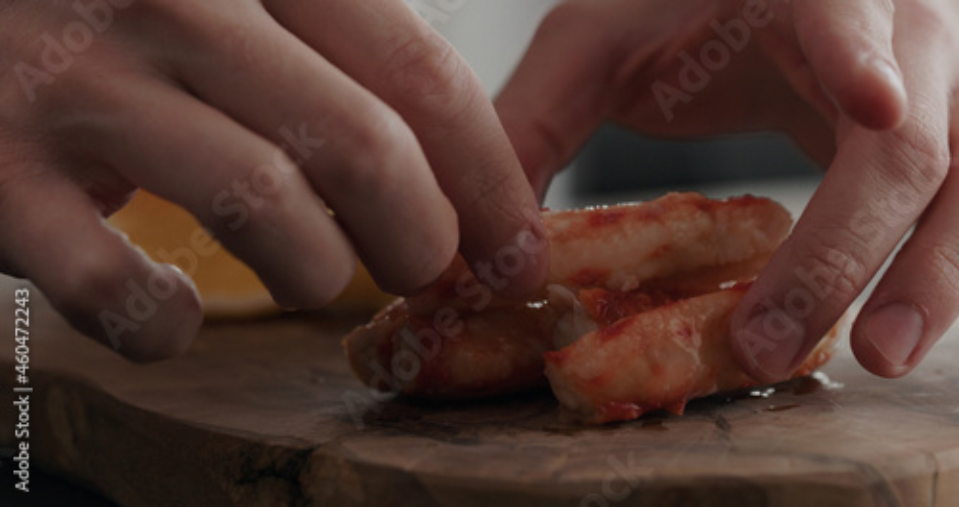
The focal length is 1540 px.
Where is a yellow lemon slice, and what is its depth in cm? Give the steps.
Position in the image: (217, 262)
Opposite edges: (110, 219), (374, 310)
Size in pixels = √((374 - 110)² + (310 - 219)²) = 279 px
Actual size ≈ 6.3 cm
Distance from the camera = focal length × actual size / size in pixels = 1540 × 6.3 / 279 = 34.8 cm
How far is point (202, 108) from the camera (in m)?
0.216
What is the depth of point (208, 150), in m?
0.213
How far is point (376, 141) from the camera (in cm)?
21.5
